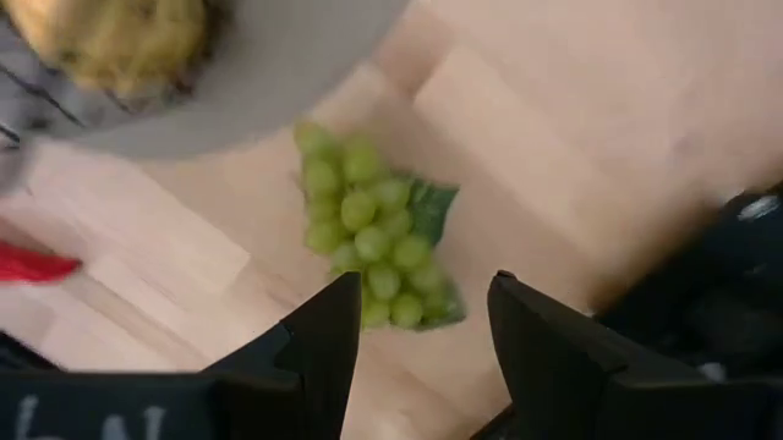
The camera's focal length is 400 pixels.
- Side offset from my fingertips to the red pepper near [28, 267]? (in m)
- Left: 0.260m
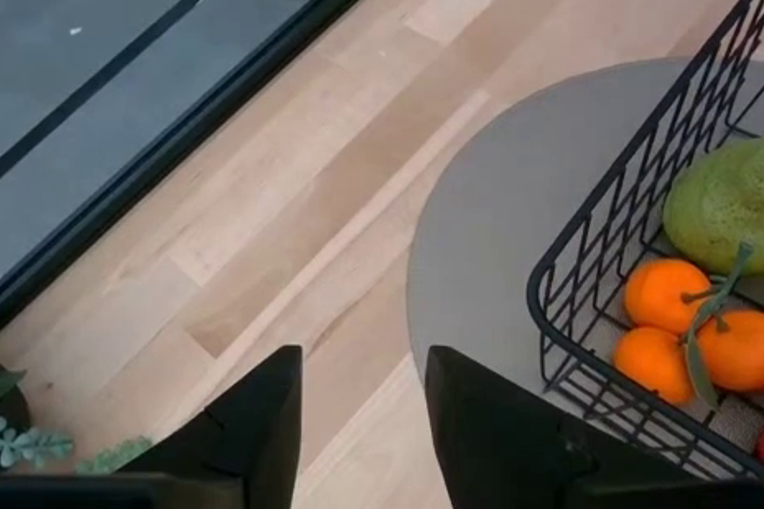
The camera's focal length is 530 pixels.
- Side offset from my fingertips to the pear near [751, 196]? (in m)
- Right: 0.219m
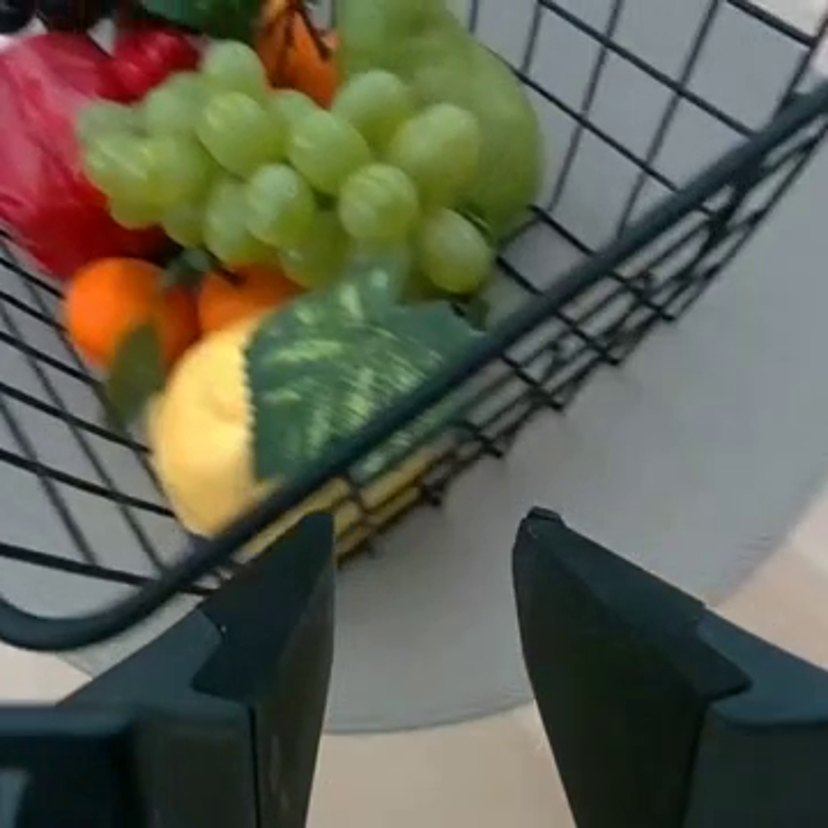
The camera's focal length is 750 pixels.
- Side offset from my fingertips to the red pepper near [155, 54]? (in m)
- Left: 0.074m
